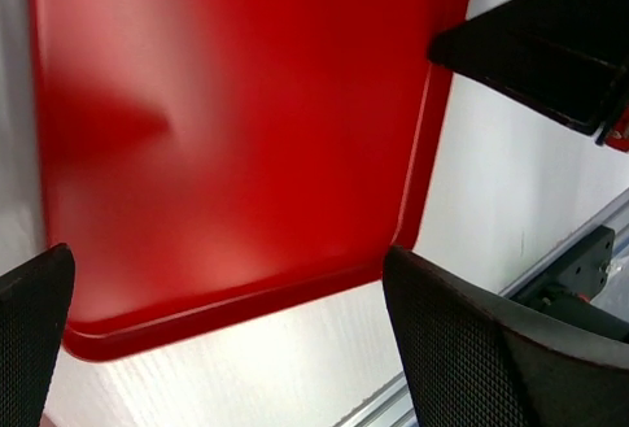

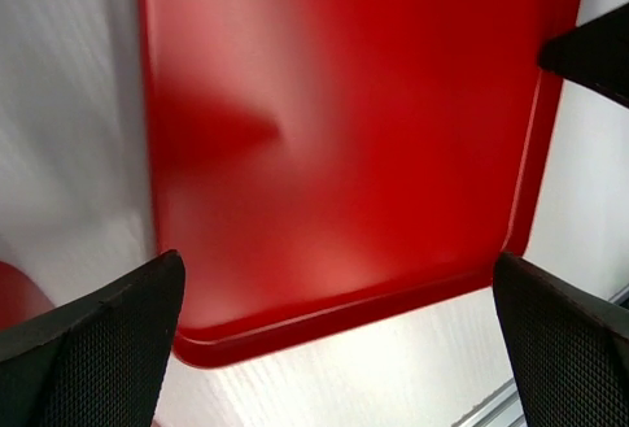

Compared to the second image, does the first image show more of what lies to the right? Yes.
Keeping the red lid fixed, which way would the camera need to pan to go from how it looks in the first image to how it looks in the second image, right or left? Left.
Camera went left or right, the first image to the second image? Left.
